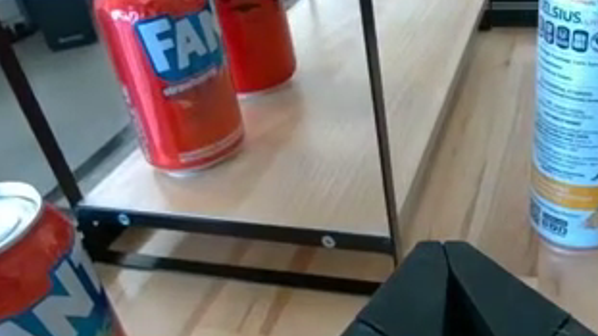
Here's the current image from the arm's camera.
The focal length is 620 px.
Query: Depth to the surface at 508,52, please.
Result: ~58.4 centimetres
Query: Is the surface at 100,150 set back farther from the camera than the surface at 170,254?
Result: yes
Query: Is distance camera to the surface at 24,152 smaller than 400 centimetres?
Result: yes
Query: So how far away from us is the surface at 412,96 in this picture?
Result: ~44.6 centimetres
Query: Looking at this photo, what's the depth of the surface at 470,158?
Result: ~44.3 centimetres
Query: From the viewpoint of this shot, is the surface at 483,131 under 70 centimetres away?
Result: yes
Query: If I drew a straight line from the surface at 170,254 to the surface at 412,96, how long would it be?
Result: ~19.8 centimetres
